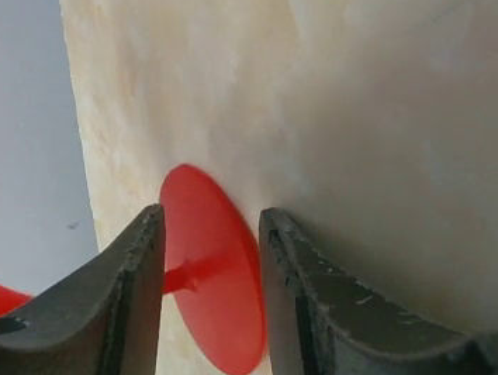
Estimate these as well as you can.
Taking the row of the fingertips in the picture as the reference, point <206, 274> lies below it.
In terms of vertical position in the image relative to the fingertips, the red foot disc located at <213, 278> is further down.
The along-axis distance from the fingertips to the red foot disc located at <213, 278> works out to 0.3 in.
